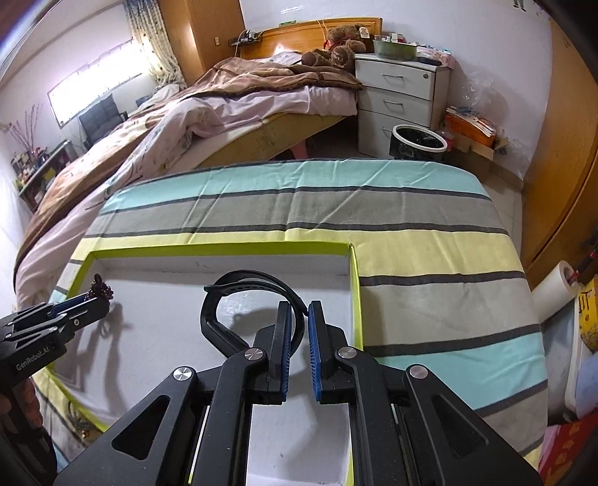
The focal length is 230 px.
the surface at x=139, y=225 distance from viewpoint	0.243 m
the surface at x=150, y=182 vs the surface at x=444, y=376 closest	The surface at x=444, y=376
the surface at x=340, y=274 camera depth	0.156 m
